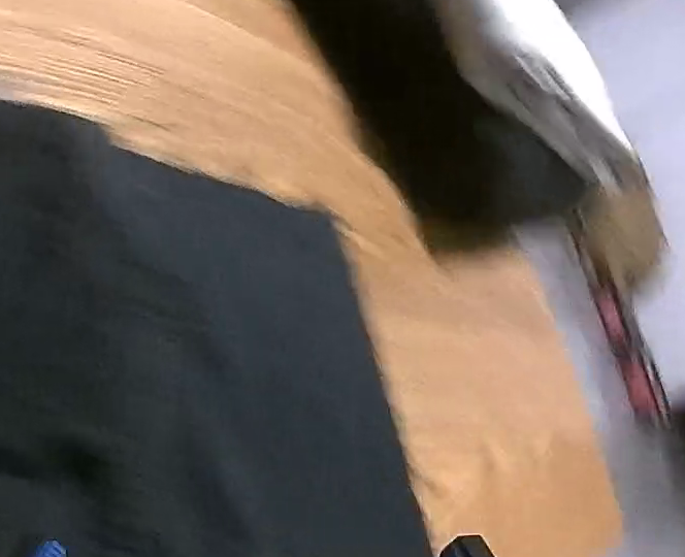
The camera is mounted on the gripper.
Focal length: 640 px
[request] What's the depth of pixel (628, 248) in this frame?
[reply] About 128.1 in from the camera.
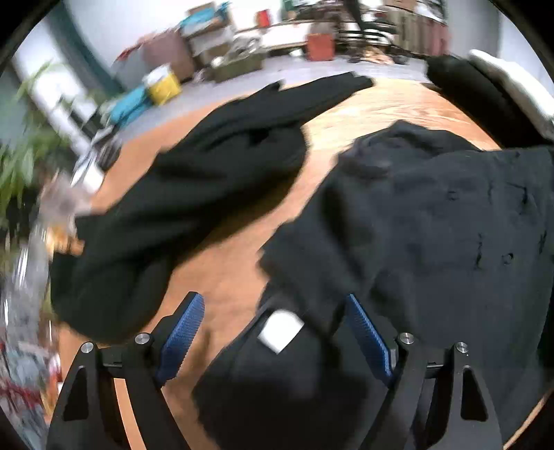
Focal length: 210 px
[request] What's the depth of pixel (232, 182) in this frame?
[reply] About 7.4 in from the camera.
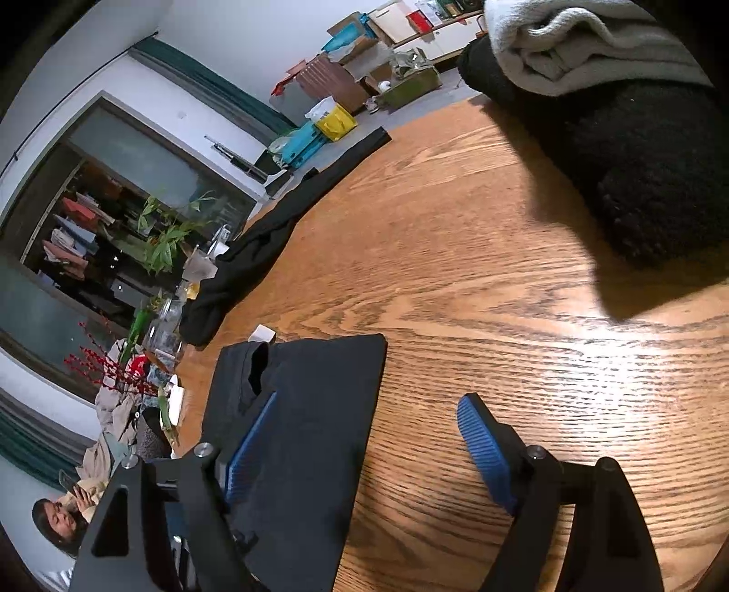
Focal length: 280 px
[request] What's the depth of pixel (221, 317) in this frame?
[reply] About 22.1 in from the camera.
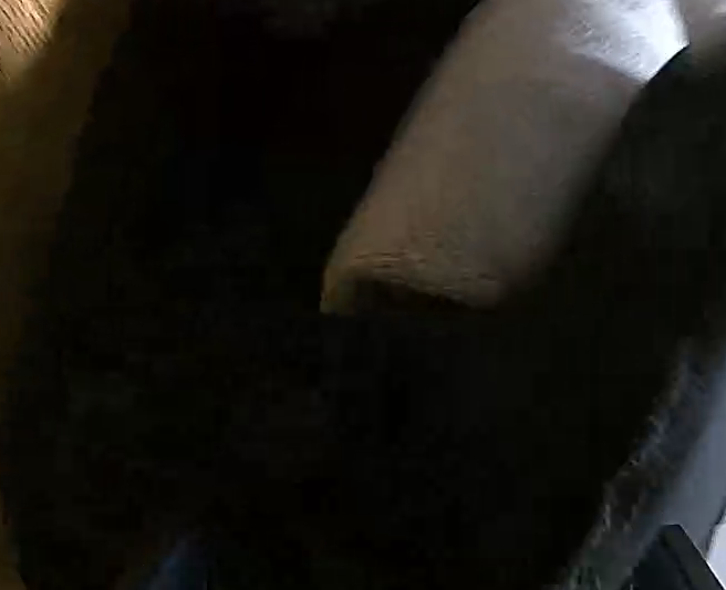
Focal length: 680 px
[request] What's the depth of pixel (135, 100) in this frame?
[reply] About 7.8 in from the camera.
